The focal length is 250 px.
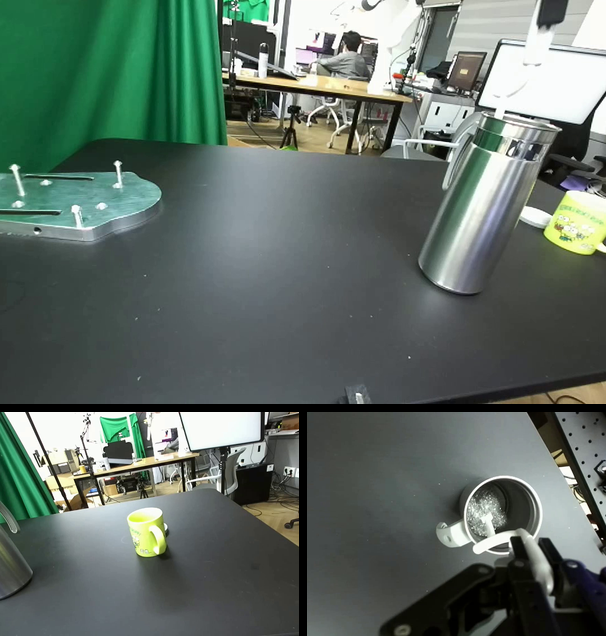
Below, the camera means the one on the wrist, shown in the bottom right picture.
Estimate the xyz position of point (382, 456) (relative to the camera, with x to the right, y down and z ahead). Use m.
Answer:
(-0.133, -0.125, 0.484)

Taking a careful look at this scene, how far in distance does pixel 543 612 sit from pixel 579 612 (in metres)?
0.019

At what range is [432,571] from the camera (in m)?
0.516

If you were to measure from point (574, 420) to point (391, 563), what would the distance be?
454 mm

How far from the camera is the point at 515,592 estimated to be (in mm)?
96

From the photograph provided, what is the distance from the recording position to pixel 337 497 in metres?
0.497

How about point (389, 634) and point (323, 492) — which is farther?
point (323, 492)

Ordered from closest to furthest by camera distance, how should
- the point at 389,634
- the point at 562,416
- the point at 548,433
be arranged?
the point at 389,634, the point at 562,416, the point at 548,433

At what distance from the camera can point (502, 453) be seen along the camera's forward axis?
0.479m

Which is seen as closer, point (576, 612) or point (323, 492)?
point (576, 612)

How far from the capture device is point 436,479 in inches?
19.23

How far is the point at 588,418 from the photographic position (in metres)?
0.465

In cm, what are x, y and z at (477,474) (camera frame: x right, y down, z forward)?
(4.1, -9.5, 48.6)

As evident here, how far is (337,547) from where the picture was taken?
51.1cm

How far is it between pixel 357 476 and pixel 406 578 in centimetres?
21.4

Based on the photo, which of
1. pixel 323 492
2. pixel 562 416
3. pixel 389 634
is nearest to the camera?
pixel 389 634

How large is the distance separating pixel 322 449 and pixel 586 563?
1.828 feet

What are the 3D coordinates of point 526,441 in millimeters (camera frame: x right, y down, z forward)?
(134, -159, 475)

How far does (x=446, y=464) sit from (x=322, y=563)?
304 mm

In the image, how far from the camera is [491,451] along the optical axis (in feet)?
1.571

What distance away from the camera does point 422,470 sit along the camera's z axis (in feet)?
1.597

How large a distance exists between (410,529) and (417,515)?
0.096ft

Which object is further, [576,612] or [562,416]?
[562,416]
